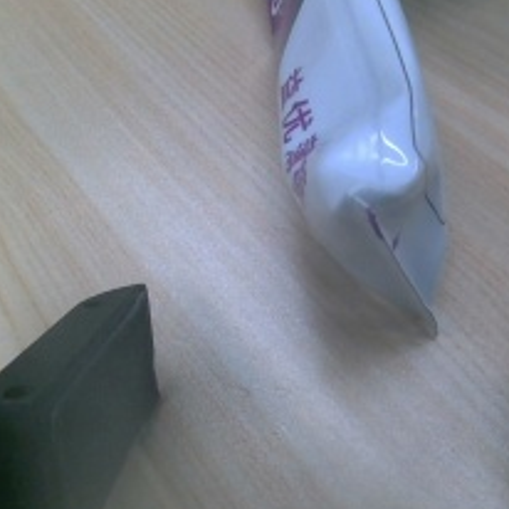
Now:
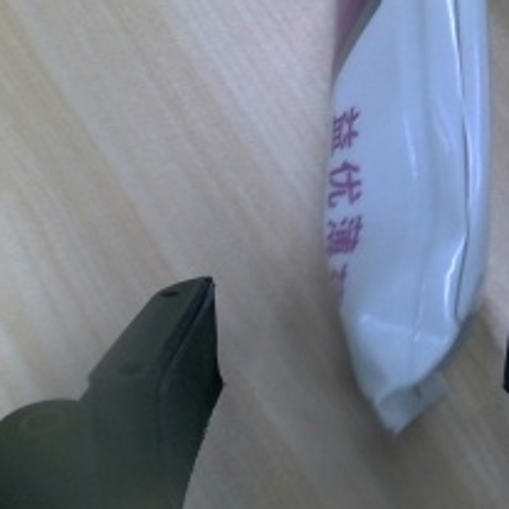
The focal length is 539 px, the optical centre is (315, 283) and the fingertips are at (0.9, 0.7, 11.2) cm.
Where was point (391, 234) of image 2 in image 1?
[342, 120]
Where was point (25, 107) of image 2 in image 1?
out of view
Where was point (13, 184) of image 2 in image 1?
out of view
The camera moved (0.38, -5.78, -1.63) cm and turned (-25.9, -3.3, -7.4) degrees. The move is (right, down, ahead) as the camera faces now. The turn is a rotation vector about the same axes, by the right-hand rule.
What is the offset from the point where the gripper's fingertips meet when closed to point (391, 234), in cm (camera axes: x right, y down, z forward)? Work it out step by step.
Match in image 1: (342, 120)
Lens distortion: small
With the camera's turn undone = (342, 120) rotated by (25.9, 3.3, 7.4) degrees = (433, -207)
Shift in y = -207 - 234 = -441 px
Pixels from centre = -207 - 283 = -490 px
Depth = (focal length * move down - pixels from centre * move ahead) / shift = (539 * (-5.78) - (-490) * (-1.63)) / (-441) = (-3115.42 - 798.7) / (-441) = -3914.12 / (-441) = 8.9 cm
Right of the camera = (x - centre x) * depth / focal length = (391 - 315) * 8.9 / 539 = 1.3 cm
Down from the camera = (y - centre y) * depth / focal length = (234 - 283) * 8.9 / 539 = -0.8 cm
From the fingertips = (right, down, depth) - fingertips = (1.3, -0.8, 8.9) - (0.9, 0.7, 11.2) = (0.4, -1.5, -2.3) cm
If I closed now, would that point be between the fingertips? no
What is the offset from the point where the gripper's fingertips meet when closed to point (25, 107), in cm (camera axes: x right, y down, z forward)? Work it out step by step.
Match in image 1: out of view, so can't triangulate
Estimated depth ≈ 12.3 cm
Right of the camera = (x - centre x) * depth / focal length = (25 - 315) * 12.3 / 539 = -6.6 cm
Down from the camera = (y - centre y) * depth / focal length = (107 - 283) * 12.3 / 539 = -4.0 cm
From the fingertips = (right, down, depth) - fingertips = (-6.6, -4.0, 12.3) - (0.9, 0.7, 11.2) = (-7.5, -4.7, 1.1) cm
If I closed now, would that point be between the fingertips? no
